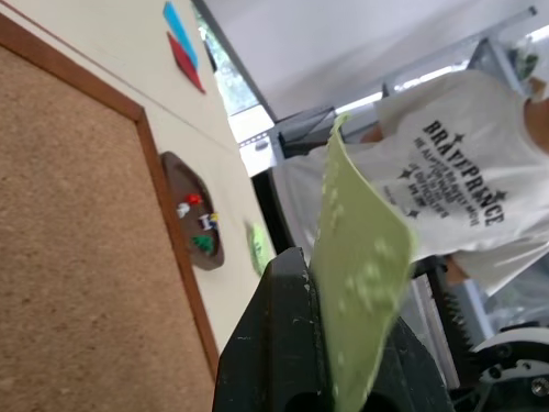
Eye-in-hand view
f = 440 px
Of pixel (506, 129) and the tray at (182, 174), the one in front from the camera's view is the tray at (182, 174).
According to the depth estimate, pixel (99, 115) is 260 millimetres from the camera.
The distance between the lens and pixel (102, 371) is 177 millimetres.
